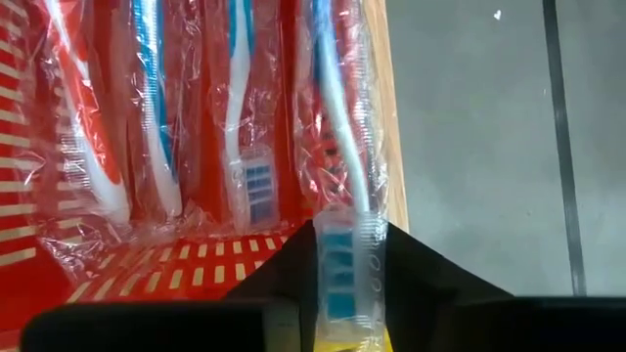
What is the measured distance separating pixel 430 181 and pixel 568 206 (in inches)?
27.44

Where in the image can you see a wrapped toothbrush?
(342, 197)

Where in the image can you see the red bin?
[148, 258]

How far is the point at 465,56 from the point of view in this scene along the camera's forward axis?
124.4cm

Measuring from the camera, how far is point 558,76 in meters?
1.37

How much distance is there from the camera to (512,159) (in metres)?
1.29

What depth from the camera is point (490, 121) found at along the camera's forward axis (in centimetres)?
126.6

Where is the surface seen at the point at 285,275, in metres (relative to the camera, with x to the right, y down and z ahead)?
(-0.007, 0.021, 0.066)

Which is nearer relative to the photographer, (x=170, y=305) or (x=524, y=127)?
(x=170, y=305)

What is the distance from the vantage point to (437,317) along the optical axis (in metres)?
0.06

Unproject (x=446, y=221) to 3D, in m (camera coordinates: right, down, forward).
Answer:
(0.482, 0.174, 1.197)

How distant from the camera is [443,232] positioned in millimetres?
1191

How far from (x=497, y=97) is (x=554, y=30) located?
454 millimetres

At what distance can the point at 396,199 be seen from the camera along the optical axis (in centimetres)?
16.9

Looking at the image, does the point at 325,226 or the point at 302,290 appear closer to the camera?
the point at 302,290

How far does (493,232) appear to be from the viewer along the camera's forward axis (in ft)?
4.12

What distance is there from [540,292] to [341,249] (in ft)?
5.25

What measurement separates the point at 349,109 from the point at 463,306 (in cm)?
6.0

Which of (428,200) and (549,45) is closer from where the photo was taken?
(428,200)
